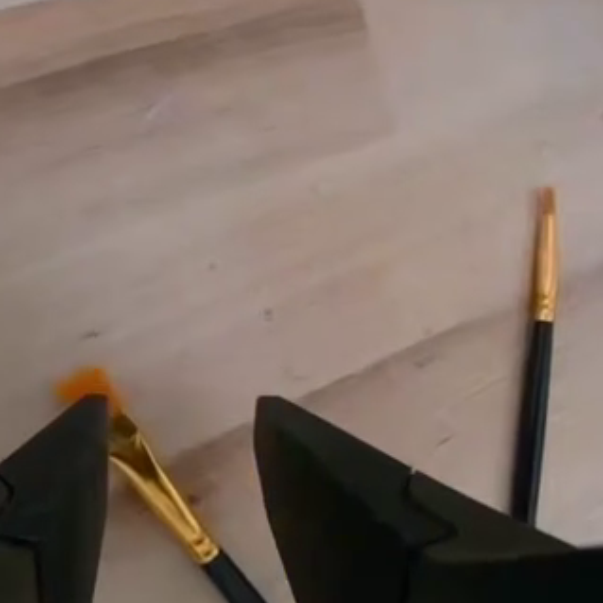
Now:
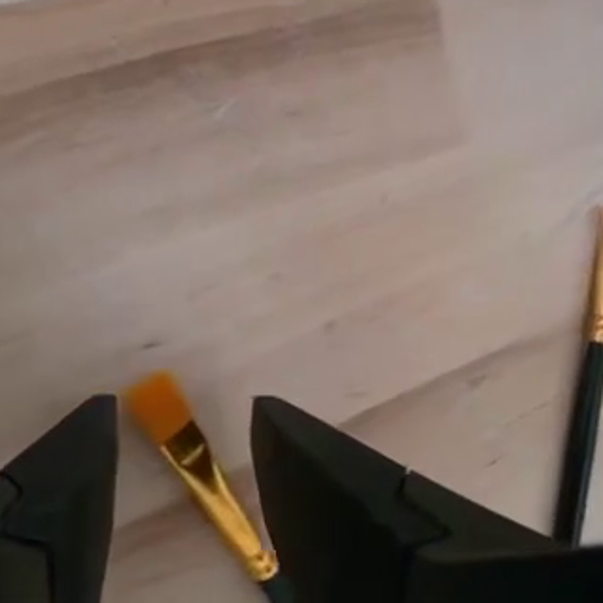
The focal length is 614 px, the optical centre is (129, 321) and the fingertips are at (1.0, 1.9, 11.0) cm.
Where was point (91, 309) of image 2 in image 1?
[34, 301]
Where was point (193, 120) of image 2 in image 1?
[126, 120]
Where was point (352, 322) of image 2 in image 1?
[290, 307]
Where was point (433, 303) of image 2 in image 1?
[373, 287]
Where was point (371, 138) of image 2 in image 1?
[301, 131]
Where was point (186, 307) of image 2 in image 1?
[127, 297]
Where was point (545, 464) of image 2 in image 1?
[498, 442]
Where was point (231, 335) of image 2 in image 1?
[172, 323]
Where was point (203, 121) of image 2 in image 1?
[136, 122]
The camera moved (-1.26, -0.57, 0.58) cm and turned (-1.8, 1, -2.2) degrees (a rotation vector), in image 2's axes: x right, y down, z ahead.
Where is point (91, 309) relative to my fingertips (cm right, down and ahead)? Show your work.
Match in image 1: (34, 301)
Lens distortion: small
With the camera's turn undone = (34, 301) rotated by (1.8, -1, 2.2) degrees = (24, 278)
Parallax in x = 24 - 91 = -67 px
Pixels from centre = 24 - 129 = -105 px
Depth = (focal length · move right - pixels from centre · move ahead) / parallax = (614 · (-1.26) - (-105) · 0.58) / (-67) = (-773.64 - (-60.9)) / (-67) = -712.74 / (-67) = 10.6 cm
Right of the camera = (x - centre x) · depth / focal length = (91 - 129) · 10.6 / 614 = -0.7 cm
Down from the camera = (y - centre y) · depth / focal length = (309 - 321) · 10.6 / 614 = -0.2 cm
From the fingertips = (right, down, depth) - fingertips = (-0.7, -0.2, 10.6) - (1.0, 1.9, 11.0) = (-1.7, -2.1, -0.4) cm
Would the fingertips close on that exact spot? no
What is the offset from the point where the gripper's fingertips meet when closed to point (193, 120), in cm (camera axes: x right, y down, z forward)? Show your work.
Match in image 1: (126, 120)
Lens distortion: small
With the camera's turn undone = (126, 120) rotated by (1.8, -1, 2.2) degrees = (123, 98)
Parallax in x = 123 - 193 = -70 px
Pixels from centre = 123 - 129 = -6 px
Depth = (focal length · move right - pixels from centre · move ahead) / parallax = (614 · (-1.26) - (-6) · 0.58) / (-70) = (-773.64 - (-3.48)) / (-70) = -770.16 / (-70) = 11.0 cm
Right of the camera = (x - centre x) · depth / focal length = (193 - 129) · 11.0 / 614 = 1.1 cm
Down from the camera = (y - centre y) · depth / focal length = (120 - 321) · 11.0 / 614 = -3.6 cm
From the fingertips = (right, down, depth) - fingertips = (1.1, -3.6, 11.0) - (1.0, 1.9, 11.0) = (0.1, -5.5, 0.0) cm
Would the fingertips close on that exact spot? no
